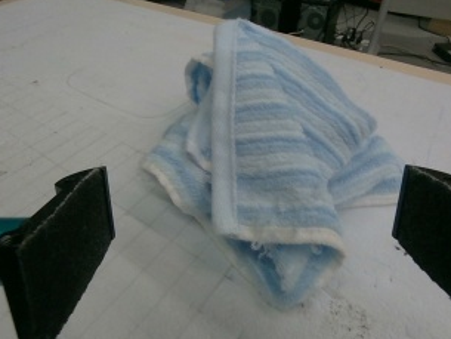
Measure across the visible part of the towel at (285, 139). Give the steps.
Physical size ≈ 11.4 cm
Edges: (203, 224), (338, 85)
Apparent size = sqrt((338 - 203)^2 + (224 - 85)^2) = 194 px
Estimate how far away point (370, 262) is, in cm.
18.3
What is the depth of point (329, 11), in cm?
153.7
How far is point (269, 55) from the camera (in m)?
0.19
